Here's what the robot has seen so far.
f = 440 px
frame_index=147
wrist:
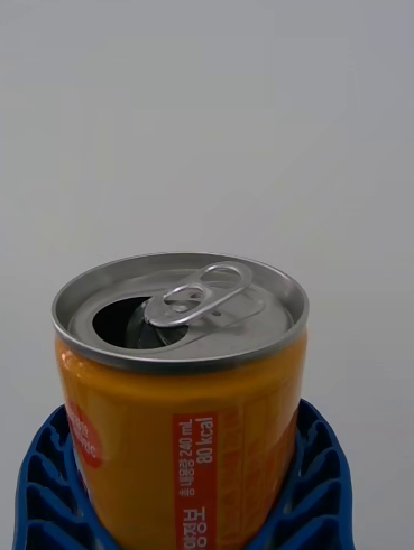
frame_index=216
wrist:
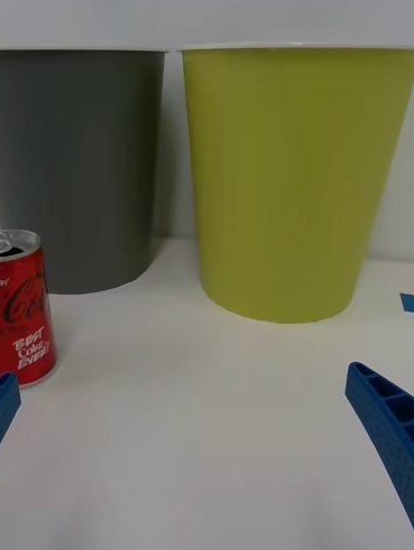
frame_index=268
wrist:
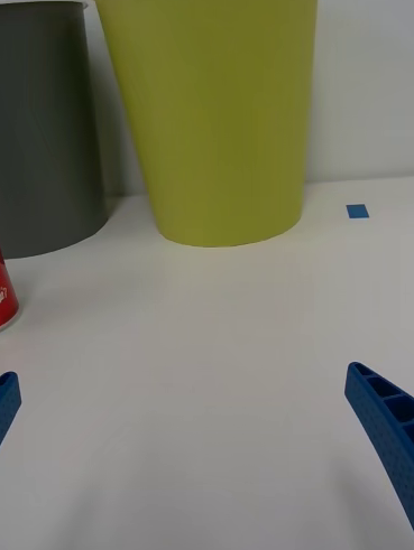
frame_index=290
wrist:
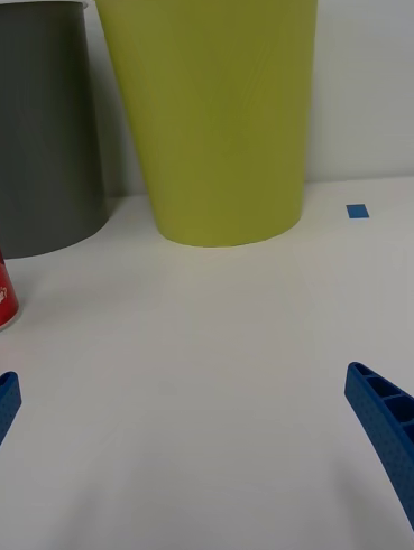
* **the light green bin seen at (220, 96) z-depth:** 13.4 inches
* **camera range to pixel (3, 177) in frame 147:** 17.3 inches
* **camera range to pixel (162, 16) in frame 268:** 12.2 inches
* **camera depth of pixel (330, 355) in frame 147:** 11.0 inches
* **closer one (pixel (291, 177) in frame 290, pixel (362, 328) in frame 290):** pixel (362, 328) in frame 290
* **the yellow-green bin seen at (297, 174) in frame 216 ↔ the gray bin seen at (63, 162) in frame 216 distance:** 7.8 inches
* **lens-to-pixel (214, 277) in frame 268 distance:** 14.5 inches
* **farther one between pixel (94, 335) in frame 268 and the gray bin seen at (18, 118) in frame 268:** the gray bin seen at (18, 118) in frame 268
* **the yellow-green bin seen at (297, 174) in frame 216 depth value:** 13.1 inches
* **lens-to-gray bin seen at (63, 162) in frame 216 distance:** 14.6 inches
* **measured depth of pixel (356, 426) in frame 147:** 10.8 inches
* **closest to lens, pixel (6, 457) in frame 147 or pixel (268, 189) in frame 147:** pixel (268, 189) in frame 147
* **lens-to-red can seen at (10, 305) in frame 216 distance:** 11.0 inches
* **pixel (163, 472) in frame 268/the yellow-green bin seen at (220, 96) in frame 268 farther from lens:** the yellow-green bin seen at (220, 96) in frame 268
